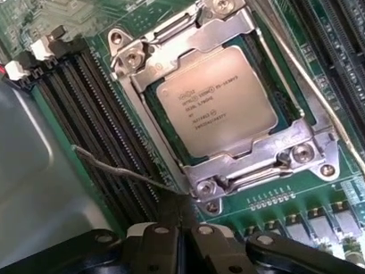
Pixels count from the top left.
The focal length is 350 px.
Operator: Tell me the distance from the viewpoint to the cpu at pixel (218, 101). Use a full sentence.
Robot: Seen from the camera, the cpu at pixel (218, 101) lies at a depth of 0.153 m.
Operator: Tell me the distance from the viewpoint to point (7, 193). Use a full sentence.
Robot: Seen from the camera, point (7, 193) lies at a depth of 0.157 m.
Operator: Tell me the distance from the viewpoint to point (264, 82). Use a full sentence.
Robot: Seen from the camera, point (264, 82) lies at a depth of 0.147 m.
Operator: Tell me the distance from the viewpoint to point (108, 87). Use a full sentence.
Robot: Seen from the camera, point (108, 87) lies at a depth of 0.171 m.
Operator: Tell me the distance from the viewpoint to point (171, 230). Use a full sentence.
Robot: Seen from the camera, point (171, 230) lies at a depth of 0.115 m.
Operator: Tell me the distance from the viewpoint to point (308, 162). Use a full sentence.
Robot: Seen from the camera, point (308, 162) lies at a depth of 0.154 m.
